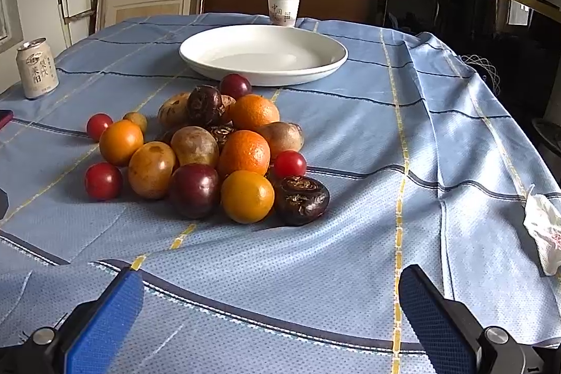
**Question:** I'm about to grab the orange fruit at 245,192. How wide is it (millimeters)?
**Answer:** 37

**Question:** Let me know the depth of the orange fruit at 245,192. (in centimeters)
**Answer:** 21.6

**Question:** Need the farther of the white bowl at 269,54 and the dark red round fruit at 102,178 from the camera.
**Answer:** white bowl

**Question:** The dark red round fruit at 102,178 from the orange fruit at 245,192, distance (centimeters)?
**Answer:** 11.8

